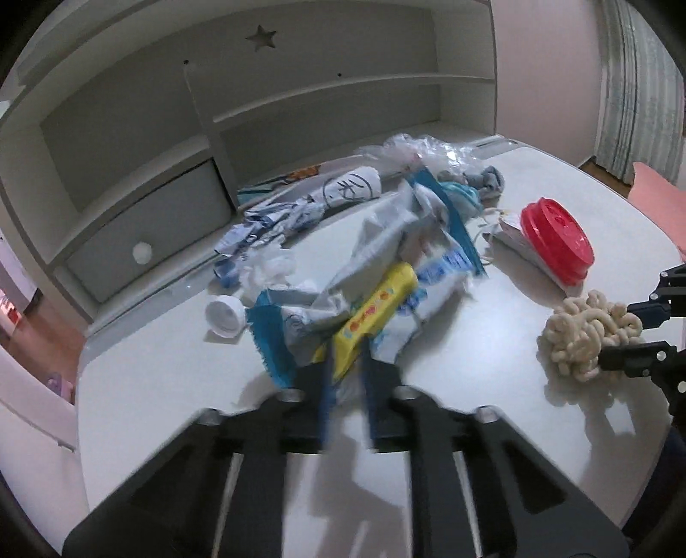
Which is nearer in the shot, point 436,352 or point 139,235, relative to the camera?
point 436,352

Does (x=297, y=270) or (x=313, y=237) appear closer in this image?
(x=297, y=270)

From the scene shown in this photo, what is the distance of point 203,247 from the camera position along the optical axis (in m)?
0.269

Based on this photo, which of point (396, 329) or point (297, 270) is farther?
point (297, 270)

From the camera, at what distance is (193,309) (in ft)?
0.691

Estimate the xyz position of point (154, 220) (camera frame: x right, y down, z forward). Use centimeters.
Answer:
(-20.8, -6.3, 22.9)

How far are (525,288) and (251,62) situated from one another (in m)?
0.440

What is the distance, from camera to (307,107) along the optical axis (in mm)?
364

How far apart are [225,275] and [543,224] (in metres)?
0.260

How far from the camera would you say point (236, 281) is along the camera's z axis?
8.28 inches

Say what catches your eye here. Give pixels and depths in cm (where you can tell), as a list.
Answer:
- star-shaped cutout (260, 36)
- grey drawer (145, 240): 23.4 cm
- bottle cap (225, 315): 17.5 cm
- wrappers (433, 274): 14.5 cm

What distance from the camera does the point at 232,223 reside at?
0.286m

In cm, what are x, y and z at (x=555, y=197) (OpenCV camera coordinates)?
(27.6, -10.6, 25.0)

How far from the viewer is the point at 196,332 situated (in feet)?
0.629

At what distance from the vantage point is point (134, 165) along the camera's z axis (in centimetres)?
26.8

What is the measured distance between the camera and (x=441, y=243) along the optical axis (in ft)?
0.499

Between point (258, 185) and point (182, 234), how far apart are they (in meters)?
0.106

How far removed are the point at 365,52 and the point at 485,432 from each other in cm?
52.5
